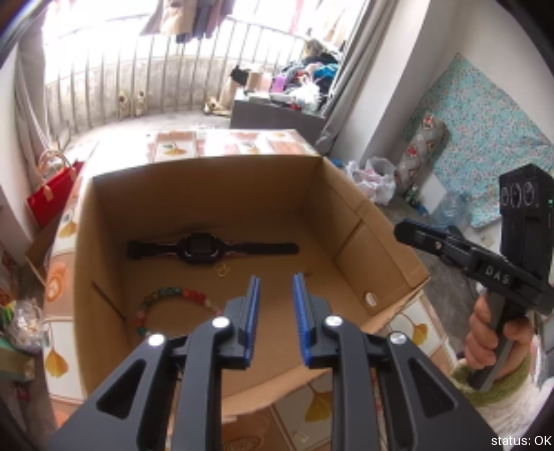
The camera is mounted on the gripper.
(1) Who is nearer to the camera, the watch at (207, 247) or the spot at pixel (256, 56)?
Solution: Checking the watch at (207, 247) against the spot at pixel (256, 56), the one with less depth is the watch at (207, 247).
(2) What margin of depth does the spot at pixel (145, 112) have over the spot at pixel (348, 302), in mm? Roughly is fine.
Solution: The spot at pixel (145, 112) sits deeper in the scene than the spot at pixel (348, 302), by 1173 millimeters.
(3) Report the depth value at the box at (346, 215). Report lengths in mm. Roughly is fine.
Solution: The range from the camera to the box at (346, 215) is 260 millimeters.
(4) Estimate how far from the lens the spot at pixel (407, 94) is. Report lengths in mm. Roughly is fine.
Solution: The camera sees the spot at pixel (407, 94) at a depth of 1098 millimeters.
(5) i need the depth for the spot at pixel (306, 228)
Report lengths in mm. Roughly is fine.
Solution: By my estimate, the spot at pixel (306, 228) is 318 millimeters from the camera.
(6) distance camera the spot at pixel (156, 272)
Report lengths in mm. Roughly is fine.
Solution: The spot at pixel (156, 272) has a depth from the camera of 209 millimeters.
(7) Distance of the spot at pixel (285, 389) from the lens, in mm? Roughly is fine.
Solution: By my estimate, the spot at pixel (285, 389) is 90 millimeters from the camera.
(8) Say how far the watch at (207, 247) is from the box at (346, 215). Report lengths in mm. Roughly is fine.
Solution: Measured point to point, the watch at (207, 247) and the box at (346, 215) are 174 millimeters apart.
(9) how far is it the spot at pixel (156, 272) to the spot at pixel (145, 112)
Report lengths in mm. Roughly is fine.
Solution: The spot at pixel (145, 112) lies at a distance from the spot at pixel (156, 272) of about 1907 millimeters.
